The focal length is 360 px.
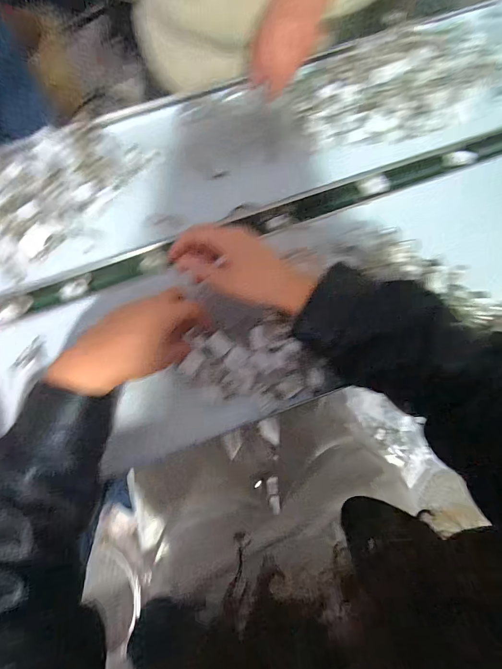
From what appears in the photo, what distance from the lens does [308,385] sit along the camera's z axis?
38.3cm

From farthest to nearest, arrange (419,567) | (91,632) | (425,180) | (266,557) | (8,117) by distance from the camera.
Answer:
(8,117), (425,180), (266,557), (419,567), (91,632)

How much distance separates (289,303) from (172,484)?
32.2 cm

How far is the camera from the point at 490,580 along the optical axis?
31.7 cm

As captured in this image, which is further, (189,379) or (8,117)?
(8,117)

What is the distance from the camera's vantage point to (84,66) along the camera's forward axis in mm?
804

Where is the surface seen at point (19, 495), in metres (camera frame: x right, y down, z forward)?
(-0.176, 0.123, 0.274)

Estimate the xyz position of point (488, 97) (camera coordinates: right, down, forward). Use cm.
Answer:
(32.8, -32.7, 49.6)

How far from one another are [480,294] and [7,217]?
1.924 feet

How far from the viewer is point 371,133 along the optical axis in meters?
0.488

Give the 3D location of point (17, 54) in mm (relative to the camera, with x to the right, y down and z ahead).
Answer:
(-483, -580, 744)

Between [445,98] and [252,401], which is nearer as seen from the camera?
[252,401]

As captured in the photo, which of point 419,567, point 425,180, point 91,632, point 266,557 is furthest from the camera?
point 425,180

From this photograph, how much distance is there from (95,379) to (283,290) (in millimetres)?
210

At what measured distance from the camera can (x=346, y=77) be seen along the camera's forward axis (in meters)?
0.474

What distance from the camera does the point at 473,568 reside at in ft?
1.080

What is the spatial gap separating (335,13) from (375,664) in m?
0.767

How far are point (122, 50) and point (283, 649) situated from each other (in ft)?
3.626

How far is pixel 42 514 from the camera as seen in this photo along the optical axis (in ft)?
0.938

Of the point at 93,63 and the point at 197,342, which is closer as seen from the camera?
the point at 197,342

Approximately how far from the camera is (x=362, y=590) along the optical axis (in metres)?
0.392

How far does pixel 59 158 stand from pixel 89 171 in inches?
1.51

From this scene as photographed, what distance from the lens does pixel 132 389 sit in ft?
1.300
